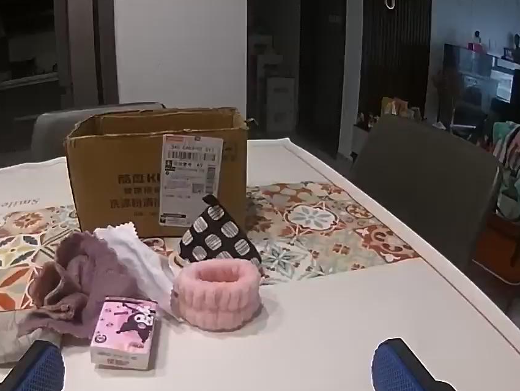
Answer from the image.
A card covers exactly one half of the image, right or left. Which half must it be if the pink tissue pack is hidden?
A. left
B. right

A. left

Is the pink tissue pack most distant from the right or left edge of the photo?
A. right
B. left

A. right

Is the box at pixel x=121, y=176 closer to the image's right edge than to its left edge?
A. no
B. yes

A. no

Swinging the camera to the right, is the box at pixel x=121, y=176 lost from view later or earlier than the middle of the current shot?
A. later
B. earlier

B. earlier

